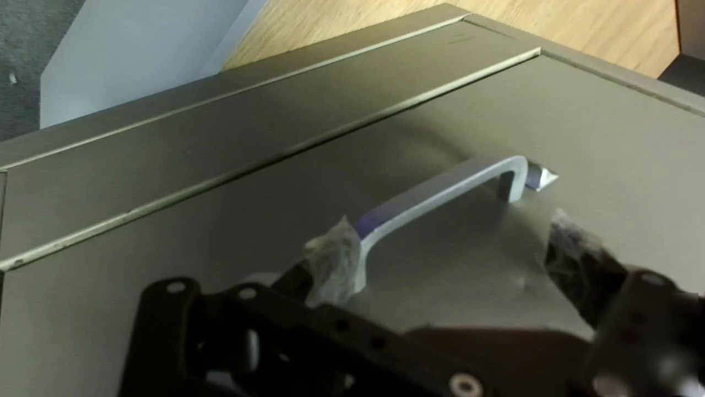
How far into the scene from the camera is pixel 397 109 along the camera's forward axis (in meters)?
0.261

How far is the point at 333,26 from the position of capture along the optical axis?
1.095ft

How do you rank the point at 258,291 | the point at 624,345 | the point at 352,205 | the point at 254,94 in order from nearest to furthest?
the point at 624,345 → the point at 258,291 → the point at 352,205 → the point at 254,94

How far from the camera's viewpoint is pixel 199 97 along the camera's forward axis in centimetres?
28.4

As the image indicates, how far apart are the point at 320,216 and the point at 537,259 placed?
0.323 ft

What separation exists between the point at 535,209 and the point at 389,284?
0.082m

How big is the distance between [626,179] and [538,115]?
65mm

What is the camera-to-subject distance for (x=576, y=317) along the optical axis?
0.490 ft

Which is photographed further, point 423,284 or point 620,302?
point 423,284

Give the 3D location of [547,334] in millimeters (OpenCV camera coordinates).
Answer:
(45, 32, 94)

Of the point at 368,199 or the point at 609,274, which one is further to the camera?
the point at 368,199

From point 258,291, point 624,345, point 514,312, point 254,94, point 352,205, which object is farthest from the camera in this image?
point 254,94

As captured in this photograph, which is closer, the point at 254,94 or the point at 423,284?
the point at 423,284

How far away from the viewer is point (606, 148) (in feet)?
0.728

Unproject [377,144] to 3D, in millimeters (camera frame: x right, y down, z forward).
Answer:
(13, -32, 235)

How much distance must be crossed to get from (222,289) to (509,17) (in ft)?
1.416

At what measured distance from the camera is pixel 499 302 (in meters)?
0.156

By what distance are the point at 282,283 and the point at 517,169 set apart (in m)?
0.120

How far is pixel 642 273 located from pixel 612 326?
4.2 centimetres

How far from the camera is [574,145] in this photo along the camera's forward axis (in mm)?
224

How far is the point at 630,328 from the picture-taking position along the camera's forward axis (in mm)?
87

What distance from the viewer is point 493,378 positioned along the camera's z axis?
7.9 cm

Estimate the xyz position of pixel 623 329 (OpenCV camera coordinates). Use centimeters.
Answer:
(5.8, 2.8, 8.7)
